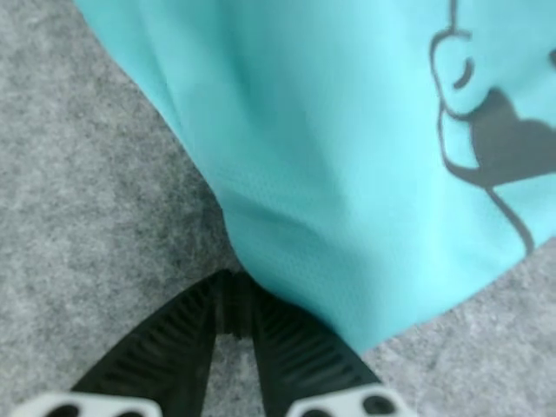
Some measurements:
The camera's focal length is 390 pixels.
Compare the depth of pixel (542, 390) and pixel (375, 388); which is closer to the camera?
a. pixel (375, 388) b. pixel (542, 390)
a.
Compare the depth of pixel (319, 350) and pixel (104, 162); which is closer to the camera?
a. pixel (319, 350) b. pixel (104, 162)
a.
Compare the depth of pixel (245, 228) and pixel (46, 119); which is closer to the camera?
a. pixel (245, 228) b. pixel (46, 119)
a.
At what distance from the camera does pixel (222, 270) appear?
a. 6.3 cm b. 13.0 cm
b.
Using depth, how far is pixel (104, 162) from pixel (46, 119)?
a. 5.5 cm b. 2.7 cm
b.
